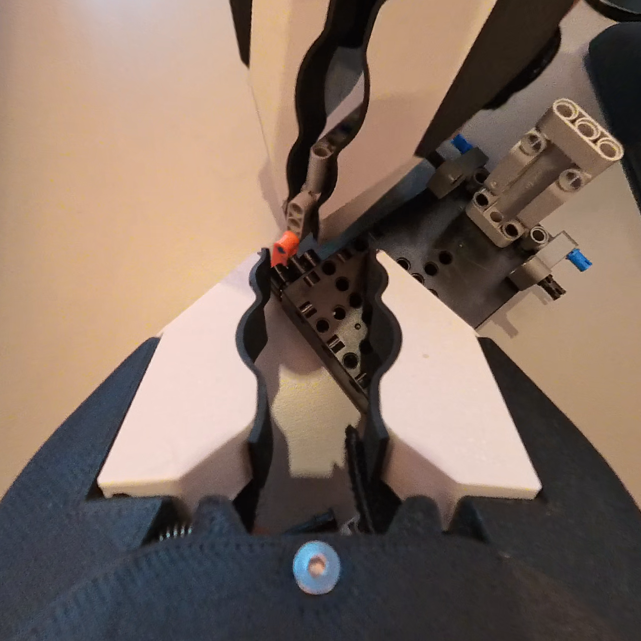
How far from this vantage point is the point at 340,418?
15.9cm

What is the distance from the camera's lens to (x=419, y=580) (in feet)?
0.164

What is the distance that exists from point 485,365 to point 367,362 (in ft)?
0.194

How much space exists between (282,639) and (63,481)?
0.043 meters

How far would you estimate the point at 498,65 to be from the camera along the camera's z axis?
0.087 metres

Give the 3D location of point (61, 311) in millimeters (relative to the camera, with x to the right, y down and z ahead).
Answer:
(-105, -4, 157)

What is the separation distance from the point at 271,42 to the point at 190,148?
3.39 inches

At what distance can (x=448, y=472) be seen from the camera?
2.57 inches

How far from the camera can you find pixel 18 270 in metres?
0.160

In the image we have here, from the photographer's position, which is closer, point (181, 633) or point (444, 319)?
point (181, 633)

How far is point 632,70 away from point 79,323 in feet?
1.003

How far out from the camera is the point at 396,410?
7.6 cm

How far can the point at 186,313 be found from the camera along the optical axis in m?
0.102

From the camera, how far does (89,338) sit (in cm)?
15.6

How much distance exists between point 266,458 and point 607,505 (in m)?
0.102

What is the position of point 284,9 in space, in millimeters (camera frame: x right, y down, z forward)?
(-10, -86, 102)

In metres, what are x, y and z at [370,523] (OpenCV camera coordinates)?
(0.018, 0.074, 0.147)

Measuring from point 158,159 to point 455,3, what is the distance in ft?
0.468

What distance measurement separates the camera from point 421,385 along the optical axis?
81mm
